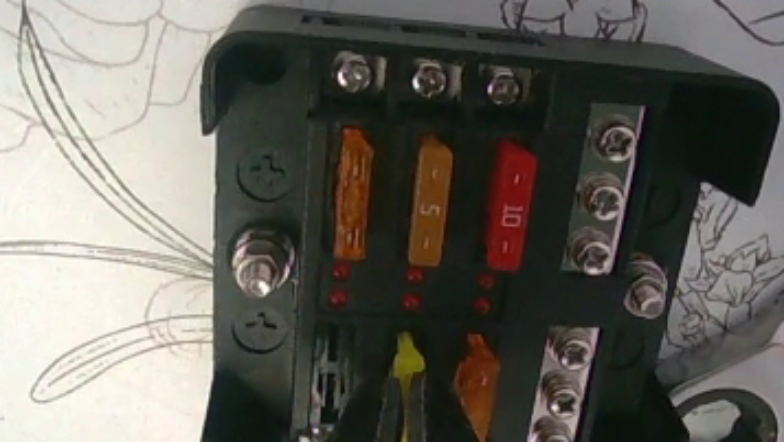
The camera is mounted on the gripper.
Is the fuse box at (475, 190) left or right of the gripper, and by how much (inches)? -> It's 0.6 in to the right.
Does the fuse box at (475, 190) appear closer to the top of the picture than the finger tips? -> Yep.
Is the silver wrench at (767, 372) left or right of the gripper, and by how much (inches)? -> It's 3.1 in to the right.
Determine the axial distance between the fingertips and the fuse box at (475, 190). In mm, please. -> Around 25 mm to go.
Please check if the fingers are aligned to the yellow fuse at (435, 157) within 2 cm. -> Nope.
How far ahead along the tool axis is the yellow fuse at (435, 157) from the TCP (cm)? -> 2.4 cm from the fingertips.
